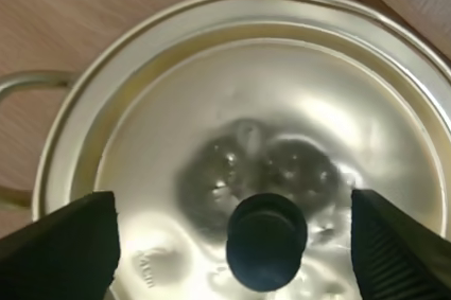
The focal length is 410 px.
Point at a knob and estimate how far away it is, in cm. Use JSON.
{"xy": [265, 241], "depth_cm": 12.2}
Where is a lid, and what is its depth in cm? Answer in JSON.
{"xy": [281, 105], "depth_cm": 14.9}
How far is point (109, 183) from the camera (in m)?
0.15
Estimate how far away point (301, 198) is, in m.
0.15
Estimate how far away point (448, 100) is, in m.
0.15
